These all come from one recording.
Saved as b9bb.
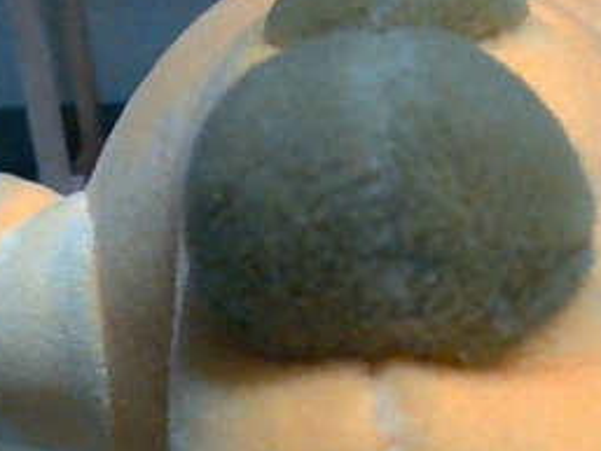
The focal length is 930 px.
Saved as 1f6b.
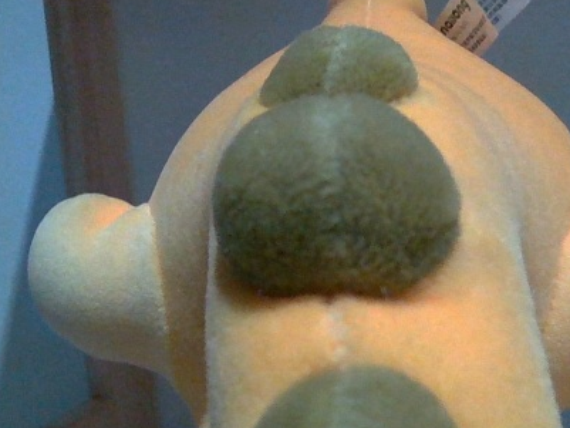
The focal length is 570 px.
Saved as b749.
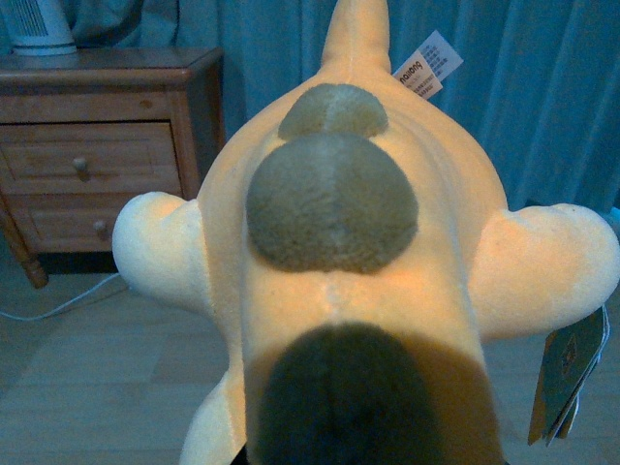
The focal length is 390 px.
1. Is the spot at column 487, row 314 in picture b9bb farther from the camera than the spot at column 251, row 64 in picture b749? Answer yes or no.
No
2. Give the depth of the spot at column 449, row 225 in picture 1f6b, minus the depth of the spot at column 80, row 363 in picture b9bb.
-6.3 cm
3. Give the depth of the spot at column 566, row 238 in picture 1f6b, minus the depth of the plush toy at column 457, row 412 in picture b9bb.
4.9 cm
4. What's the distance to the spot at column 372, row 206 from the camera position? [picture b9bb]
6.5 cm
